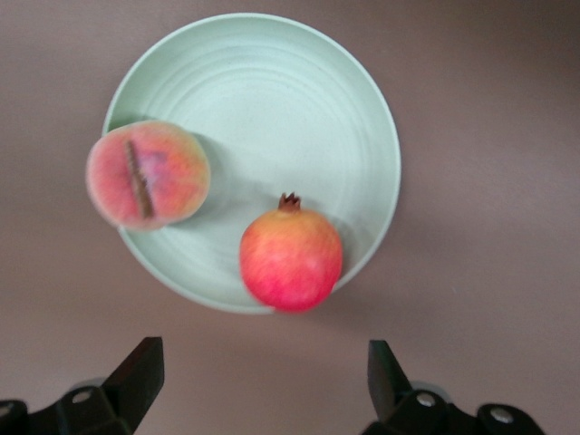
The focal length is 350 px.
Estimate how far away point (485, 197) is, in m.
0.30
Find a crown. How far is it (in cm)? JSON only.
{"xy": [289, 204], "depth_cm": 26.0}
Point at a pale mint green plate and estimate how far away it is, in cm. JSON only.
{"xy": [272, 101], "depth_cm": 27.6}
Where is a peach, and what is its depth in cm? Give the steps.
Pixel: (147, 175)
Edges: (90, 194), (204, 155)
Apparent span = sqrt((204 - 90)^2 + (194 - 155)^2) = 120 px
True span: about 7.8 cm
Distance = focal length * true span / apparent span = 350 * 7.8 / 120 = 22.8 cm
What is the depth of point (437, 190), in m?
0.30
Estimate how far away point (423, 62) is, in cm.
27.4
